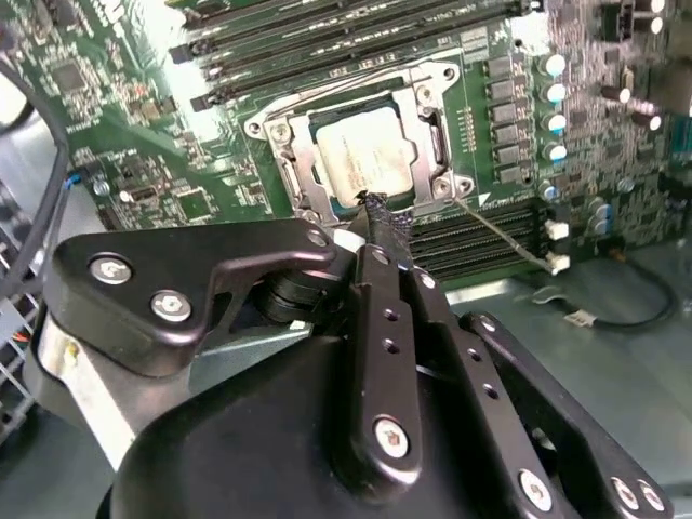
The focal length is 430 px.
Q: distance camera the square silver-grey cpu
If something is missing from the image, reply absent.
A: About 20.5 cm
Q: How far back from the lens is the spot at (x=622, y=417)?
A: About 16.5 cm
